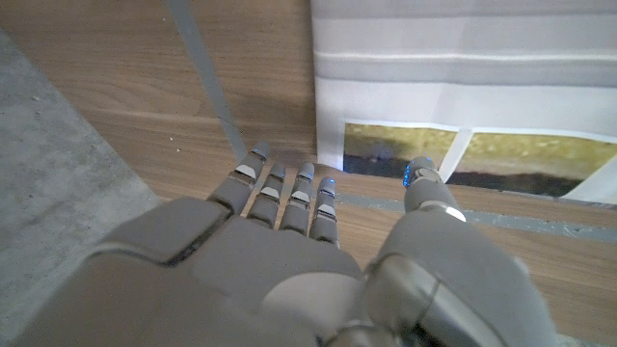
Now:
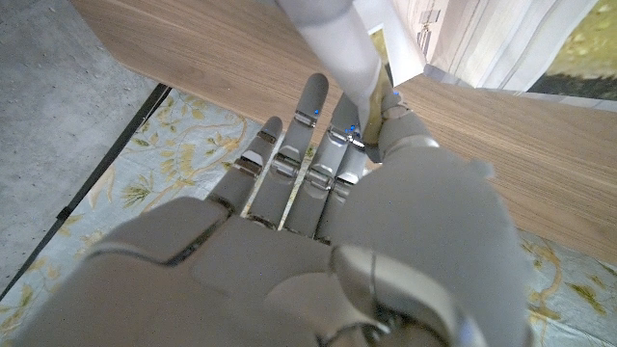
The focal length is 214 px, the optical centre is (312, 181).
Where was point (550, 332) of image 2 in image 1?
out of view
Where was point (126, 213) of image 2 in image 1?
out of view
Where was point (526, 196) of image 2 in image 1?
out of view
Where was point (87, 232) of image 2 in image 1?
out of view
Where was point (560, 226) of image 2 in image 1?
out of view
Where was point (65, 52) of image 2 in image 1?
hidden
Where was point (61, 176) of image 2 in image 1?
out of view
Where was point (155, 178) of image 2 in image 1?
out of view
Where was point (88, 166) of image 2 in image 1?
out of view
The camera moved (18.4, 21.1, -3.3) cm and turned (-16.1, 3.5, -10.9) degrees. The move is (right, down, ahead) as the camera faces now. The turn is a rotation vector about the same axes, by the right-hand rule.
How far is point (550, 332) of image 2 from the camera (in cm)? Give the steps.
Match in image 1: out of view, so can't triangulate
Depth ≈ 32.5 cm
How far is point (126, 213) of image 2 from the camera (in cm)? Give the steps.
Match in image 1: out of view, so can't triangulate
Depth ≈ 44.8 cm
